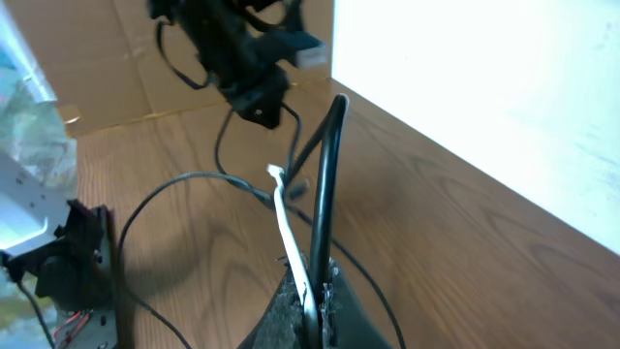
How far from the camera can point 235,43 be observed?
0.982 ft

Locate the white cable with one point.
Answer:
(283,223)

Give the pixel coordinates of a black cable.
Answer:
(325,174)

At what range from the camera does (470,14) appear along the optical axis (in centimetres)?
61.7

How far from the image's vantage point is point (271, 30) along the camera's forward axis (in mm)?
338

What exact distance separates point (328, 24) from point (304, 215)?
70.6cm

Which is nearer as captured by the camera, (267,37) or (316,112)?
(267,37)

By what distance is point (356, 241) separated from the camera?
54.8 centimetres

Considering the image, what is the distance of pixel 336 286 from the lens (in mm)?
74

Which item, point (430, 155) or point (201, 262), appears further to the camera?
point (430, 155)

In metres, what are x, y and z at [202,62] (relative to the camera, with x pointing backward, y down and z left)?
(-0.309, -0.109, 0.103)

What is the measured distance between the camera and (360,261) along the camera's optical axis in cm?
51.7

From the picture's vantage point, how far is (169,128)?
86.2 cm

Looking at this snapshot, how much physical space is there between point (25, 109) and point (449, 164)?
1.02m

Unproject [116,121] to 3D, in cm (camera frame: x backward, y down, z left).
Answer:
(-87.3, -14.3, 53.2)

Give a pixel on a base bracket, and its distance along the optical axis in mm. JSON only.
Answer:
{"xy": [68, 257], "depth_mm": 362}

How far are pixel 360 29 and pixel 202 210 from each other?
68.2 cm

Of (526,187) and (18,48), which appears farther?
(18,48)

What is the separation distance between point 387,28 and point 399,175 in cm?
40.8

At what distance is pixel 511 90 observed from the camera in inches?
23.32
